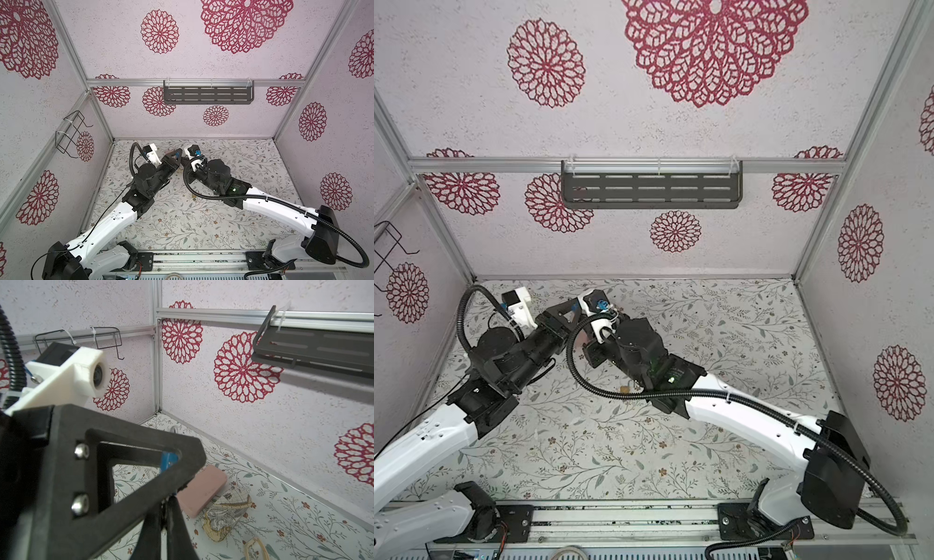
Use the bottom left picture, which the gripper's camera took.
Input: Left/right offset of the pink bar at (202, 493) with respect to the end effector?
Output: The left-right offset of the pink bar at (202, 493) with respect to the end effector is 10.7 centimeters right.
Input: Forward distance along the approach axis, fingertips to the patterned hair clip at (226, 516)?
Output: The remaining forward travel before the fingers are even with the patterned hair clip at (226, 516) is 17.2 centimeters.
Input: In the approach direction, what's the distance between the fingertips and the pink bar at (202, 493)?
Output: Only counting the approach direction, the pink bar at (202, 493) is forward of the fingertip plane by 23.2 centimeters.
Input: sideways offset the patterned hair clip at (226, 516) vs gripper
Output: Lining my fingers up with the patterned hair clip at (226, 516) takes a sideways move of 15.0 centimeters right.
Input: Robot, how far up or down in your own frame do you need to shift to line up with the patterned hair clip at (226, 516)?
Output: The vertical component of the patterned hair clip at (226, 516)'s offset from the gripper axis, in the wrist image, is 28.4 centimeters down.
